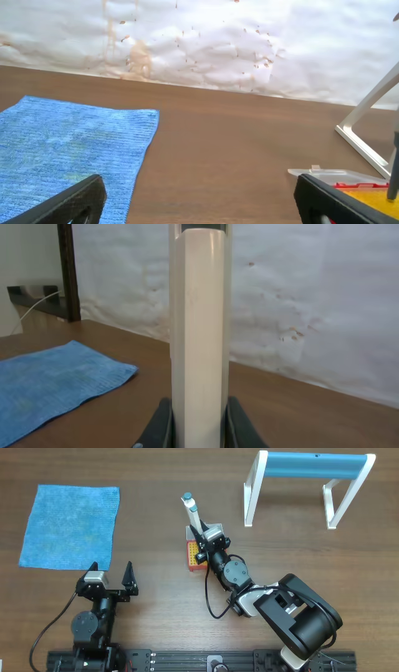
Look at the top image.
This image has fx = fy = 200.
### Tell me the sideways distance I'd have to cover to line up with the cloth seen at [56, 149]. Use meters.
left 0.236 meters

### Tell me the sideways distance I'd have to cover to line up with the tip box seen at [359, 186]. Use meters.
right 0.210 meters

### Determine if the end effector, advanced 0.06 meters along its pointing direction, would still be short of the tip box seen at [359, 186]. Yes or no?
yes

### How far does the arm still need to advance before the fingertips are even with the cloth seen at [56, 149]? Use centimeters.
17.7 centimeters

